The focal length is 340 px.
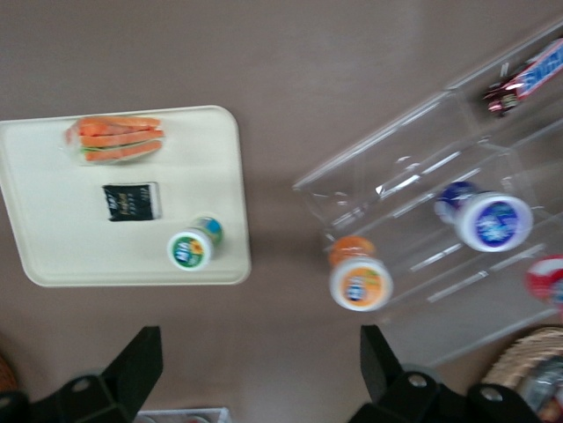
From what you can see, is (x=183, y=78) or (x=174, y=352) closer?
(x=183, y=78)

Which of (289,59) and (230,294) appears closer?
(289,59)

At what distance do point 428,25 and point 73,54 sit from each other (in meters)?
0.481

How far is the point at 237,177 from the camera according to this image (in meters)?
0.494

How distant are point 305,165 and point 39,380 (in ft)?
2.087

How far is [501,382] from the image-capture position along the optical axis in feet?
1.593

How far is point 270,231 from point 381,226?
163mm

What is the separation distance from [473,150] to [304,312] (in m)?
0.341

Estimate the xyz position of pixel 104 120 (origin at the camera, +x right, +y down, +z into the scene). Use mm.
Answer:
(-232, -118, 432)

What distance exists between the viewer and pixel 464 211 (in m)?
0.319

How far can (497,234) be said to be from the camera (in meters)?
0.312

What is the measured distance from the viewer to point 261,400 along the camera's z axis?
1.946ft

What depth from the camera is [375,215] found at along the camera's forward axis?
0.490 m

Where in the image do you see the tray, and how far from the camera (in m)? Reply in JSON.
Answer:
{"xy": [53, 229], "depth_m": 0.544}

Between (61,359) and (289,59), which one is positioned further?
(61,359)

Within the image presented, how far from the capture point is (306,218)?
0.501 meters

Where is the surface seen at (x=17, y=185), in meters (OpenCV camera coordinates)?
(-0.424, -0.042, 0.530)

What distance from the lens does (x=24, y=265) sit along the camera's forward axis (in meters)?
0.565
